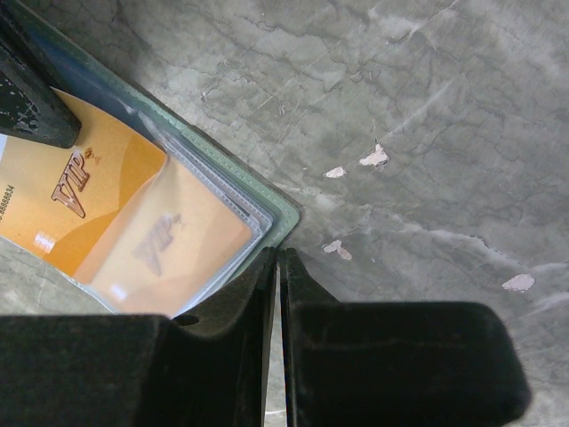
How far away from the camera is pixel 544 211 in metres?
0.13

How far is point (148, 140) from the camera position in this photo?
13.5 cm

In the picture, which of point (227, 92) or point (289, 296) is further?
point (227, 92)

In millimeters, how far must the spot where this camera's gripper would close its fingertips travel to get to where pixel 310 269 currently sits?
15

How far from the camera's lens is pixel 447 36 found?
0.11 metres

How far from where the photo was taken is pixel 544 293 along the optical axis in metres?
0.14

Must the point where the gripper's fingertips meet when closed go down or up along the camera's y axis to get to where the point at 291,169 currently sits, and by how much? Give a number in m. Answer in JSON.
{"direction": "up", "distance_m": 0.033}

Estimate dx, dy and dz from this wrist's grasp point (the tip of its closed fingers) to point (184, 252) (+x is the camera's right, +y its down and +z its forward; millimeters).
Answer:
(-43, 1, 2)

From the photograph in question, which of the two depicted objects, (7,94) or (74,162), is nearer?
(7,94)

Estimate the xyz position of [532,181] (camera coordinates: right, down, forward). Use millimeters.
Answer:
(86, -10, 123)

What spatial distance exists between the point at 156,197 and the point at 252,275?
63 millimetres

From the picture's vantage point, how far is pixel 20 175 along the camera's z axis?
0.462 ft

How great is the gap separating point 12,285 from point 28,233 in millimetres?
62

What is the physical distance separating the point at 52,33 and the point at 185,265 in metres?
0.10

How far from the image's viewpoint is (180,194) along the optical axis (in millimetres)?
144

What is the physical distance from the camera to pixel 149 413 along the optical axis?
0.102 ft

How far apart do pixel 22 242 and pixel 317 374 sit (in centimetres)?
17.3

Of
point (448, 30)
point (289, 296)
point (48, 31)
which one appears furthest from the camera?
point (48, 31)

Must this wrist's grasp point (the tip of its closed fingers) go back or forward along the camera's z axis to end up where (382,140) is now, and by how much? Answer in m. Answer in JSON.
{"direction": "back", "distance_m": 0.022}

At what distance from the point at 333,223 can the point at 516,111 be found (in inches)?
2.95

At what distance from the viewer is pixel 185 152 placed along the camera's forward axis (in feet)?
0.46

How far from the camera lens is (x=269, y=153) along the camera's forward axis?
0.448 feet

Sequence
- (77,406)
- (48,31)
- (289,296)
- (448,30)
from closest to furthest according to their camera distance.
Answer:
(77,406) → (289,296) → (448,30) → (48,31)

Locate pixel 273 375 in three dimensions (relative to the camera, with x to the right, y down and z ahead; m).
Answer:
(-0.006, 0.053, 0.111)

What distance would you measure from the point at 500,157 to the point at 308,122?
69mm

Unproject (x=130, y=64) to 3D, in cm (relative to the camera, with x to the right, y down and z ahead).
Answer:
(-6.2, -5.6, 13.3)

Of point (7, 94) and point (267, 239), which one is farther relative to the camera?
point (267, 239)
